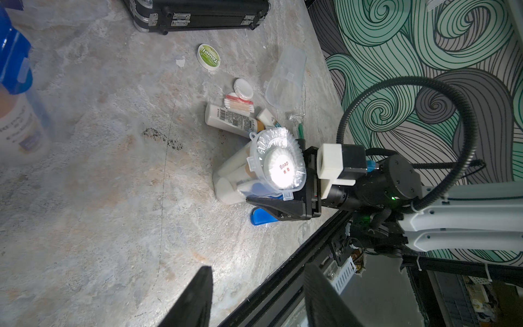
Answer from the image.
Prompt: gripper-frame offset to the white bottle at (224, 119)? Measure in centimetres. Tell me briefly.
Response: You'd move 5.9 centimeters to the left, 1.2 centimeters up and 26.1 centimeters forward.

